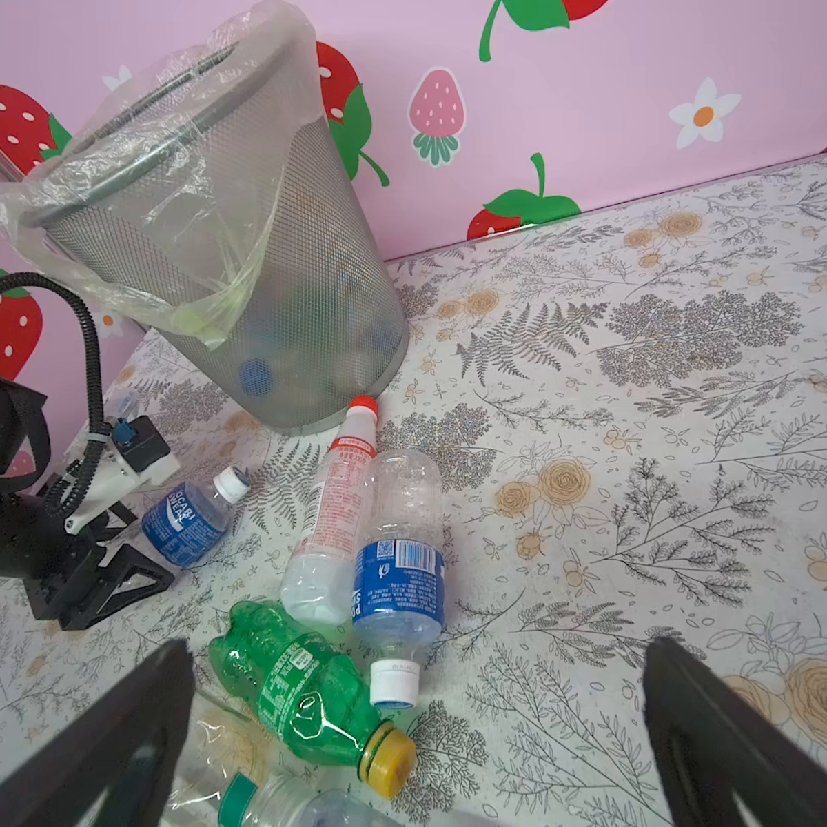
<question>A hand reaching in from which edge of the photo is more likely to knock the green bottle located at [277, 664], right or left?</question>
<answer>left</answer>
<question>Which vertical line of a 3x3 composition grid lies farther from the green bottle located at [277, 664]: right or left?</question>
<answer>right</answer>
